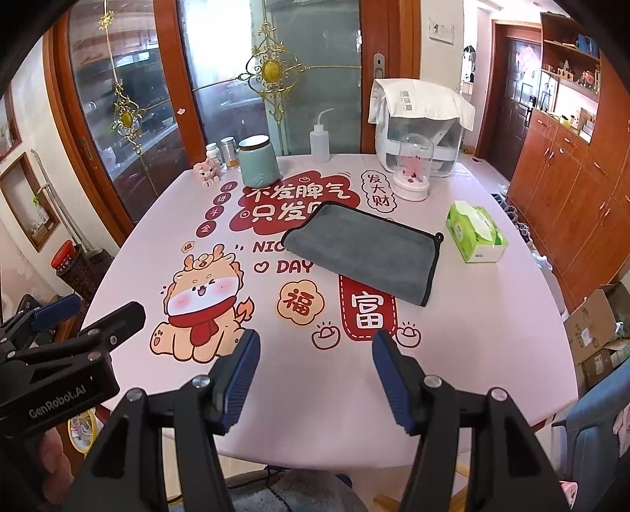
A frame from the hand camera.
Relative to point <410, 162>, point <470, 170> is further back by 170.4 centimeters.
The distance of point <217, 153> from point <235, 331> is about 67.2 centimeters.
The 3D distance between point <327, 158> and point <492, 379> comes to 76.2 centimeters.
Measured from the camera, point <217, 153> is 73.7 centimeters away.
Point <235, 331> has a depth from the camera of 37.8 centimeters.
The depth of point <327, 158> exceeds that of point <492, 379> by 45.8 centimeters.
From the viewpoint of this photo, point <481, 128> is 223.3 centimeters away.
